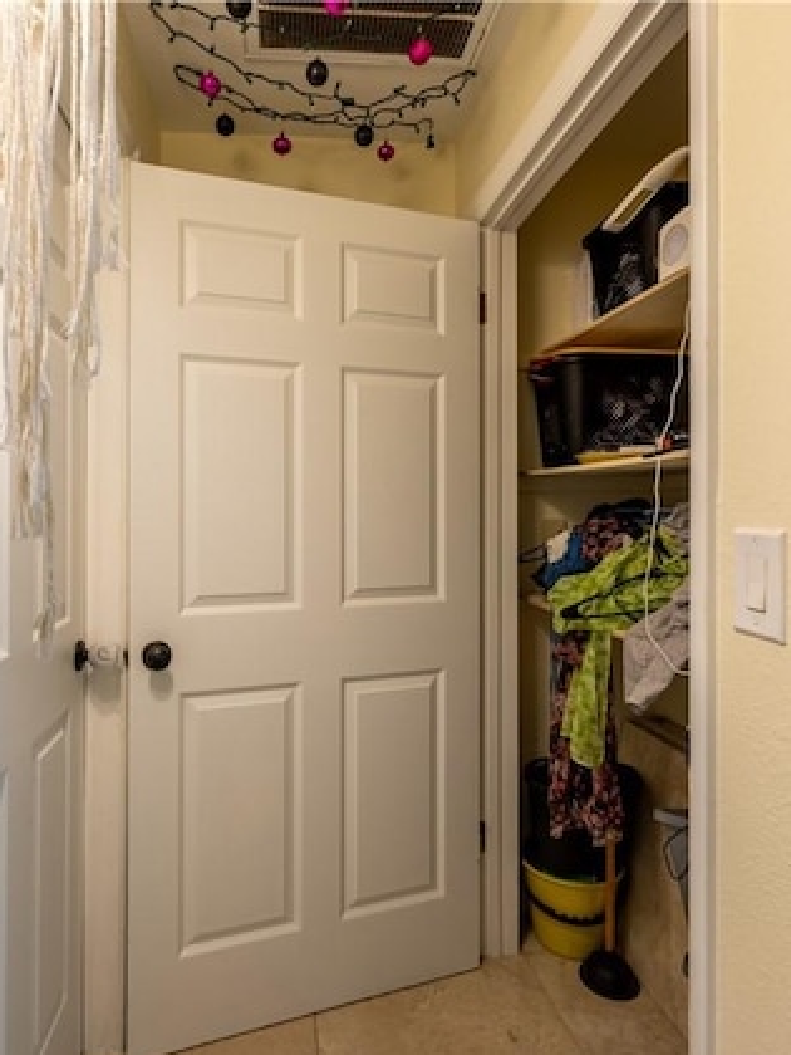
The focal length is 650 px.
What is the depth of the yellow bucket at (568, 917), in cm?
167.7
